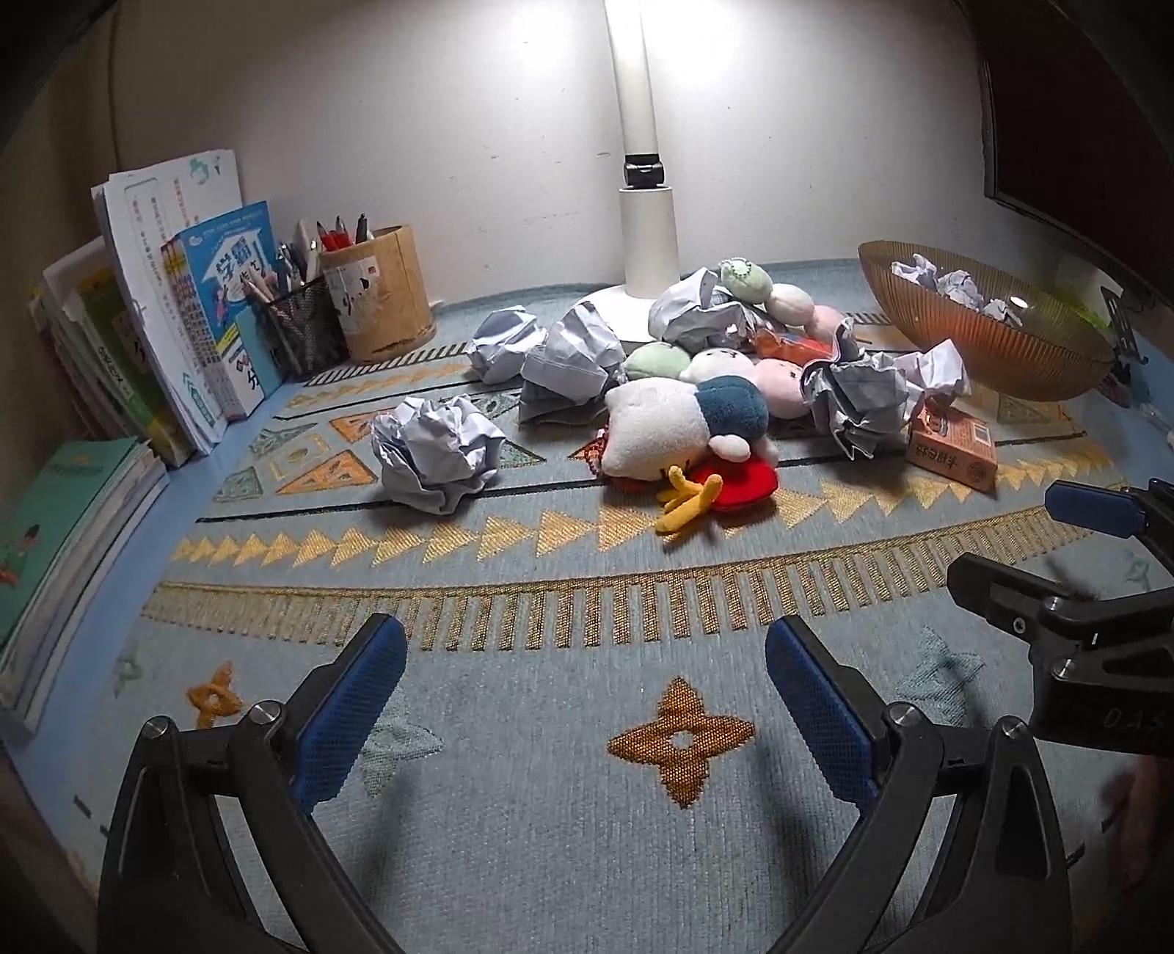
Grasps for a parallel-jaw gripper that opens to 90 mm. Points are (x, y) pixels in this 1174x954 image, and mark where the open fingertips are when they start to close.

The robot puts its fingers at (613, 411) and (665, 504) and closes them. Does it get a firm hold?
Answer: No

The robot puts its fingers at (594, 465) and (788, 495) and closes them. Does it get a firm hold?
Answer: Yes

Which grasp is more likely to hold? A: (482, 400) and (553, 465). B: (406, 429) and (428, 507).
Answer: B

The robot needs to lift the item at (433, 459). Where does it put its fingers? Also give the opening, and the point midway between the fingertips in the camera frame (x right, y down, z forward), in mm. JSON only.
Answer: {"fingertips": [[381, 500], [495, 412]], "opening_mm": 79, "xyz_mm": [-70, -18, 217]}

